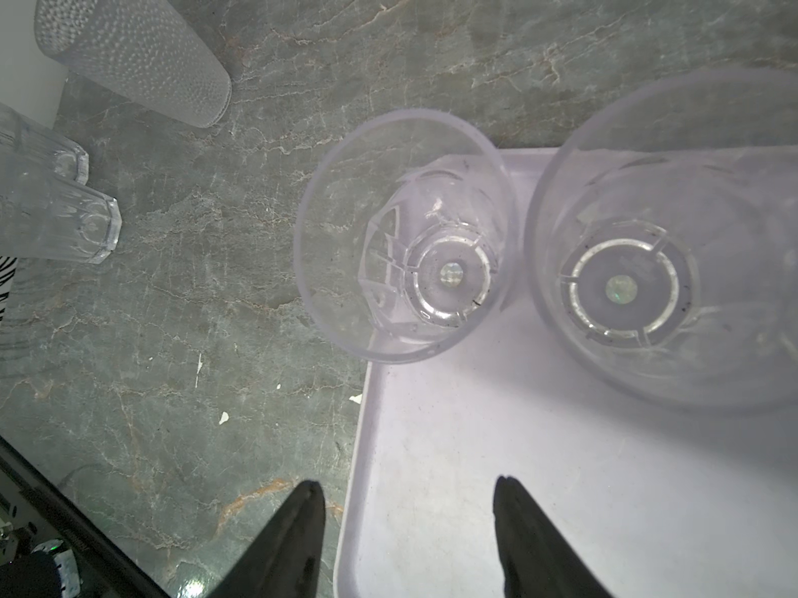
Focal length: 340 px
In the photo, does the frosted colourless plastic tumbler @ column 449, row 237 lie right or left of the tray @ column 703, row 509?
Left.

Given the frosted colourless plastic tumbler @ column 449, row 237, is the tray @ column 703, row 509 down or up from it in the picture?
Down.

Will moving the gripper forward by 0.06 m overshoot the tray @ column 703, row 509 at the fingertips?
Yes.

